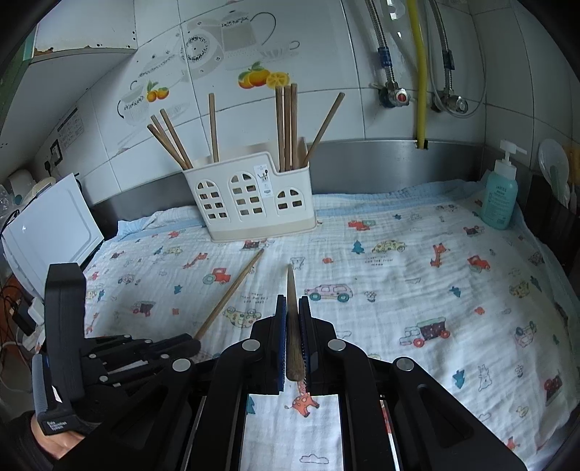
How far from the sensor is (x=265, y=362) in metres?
0.074

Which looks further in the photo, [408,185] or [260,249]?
[408,185]

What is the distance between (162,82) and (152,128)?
23.8 centimetres

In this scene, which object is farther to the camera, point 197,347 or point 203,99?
point 203,99

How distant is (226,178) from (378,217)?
0.842 ft

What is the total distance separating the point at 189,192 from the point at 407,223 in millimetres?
459

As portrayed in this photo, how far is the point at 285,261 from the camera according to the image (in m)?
0.312

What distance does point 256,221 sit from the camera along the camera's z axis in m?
0.352

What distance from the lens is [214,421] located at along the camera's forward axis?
44 millimetres

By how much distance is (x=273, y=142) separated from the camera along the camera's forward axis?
0.330 m

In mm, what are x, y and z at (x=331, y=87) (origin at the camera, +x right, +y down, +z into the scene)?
(81, -302, 342)

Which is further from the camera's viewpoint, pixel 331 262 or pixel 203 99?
pixel 203 99

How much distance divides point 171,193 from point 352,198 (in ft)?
1.356

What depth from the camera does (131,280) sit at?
338 mm

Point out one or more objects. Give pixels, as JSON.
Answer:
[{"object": "teal soap pump bottle", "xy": [502, 196]}, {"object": "white appliance", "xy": [51, 225]}]

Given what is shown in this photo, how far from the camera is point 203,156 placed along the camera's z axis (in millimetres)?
446

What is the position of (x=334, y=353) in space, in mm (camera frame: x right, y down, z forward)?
(17, 39, 74)

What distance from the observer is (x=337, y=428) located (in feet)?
0.434
